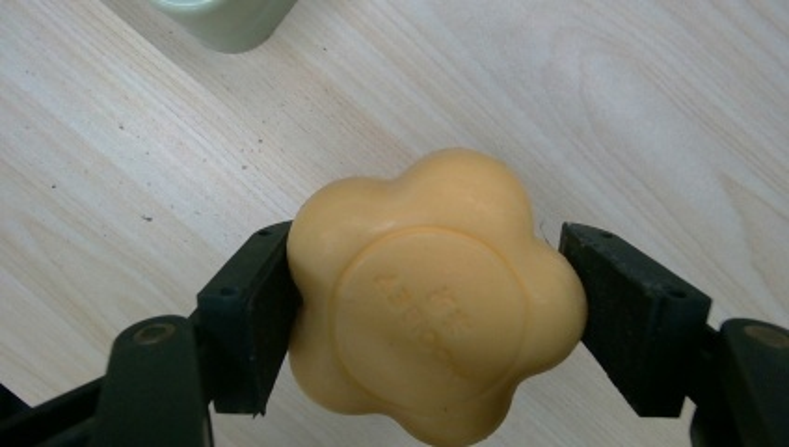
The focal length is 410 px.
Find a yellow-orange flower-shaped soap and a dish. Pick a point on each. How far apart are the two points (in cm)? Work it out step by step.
Yellow-orange flower-shaped soap: at (432, 295), depth ≈ 7.2 cm
Dish: at (227, 19), depth ≈ 13.3 cm
Offset in the image plane ≈ 10.1 cm
Depth offset = 13.3 - 7.2 = 6.1 cm
Distance = sqrt(offset in the image plane^2 + depth offset^2) = sqrt(10.1^2 + 6.1^2) = 11.8 cm
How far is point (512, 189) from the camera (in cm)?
7.7
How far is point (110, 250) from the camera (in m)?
0.17
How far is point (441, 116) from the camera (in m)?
0.15
